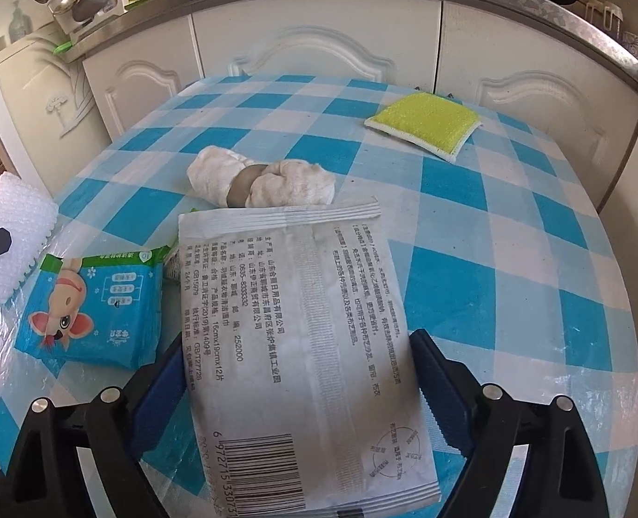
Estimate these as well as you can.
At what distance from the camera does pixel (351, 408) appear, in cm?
9.0cm
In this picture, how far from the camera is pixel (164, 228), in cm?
18.1cm
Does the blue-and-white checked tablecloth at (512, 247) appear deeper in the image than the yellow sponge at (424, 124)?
no
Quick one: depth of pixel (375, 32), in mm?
315mm
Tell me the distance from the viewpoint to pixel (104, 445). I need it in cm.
4.2cm
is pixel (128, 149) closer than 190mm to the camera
no
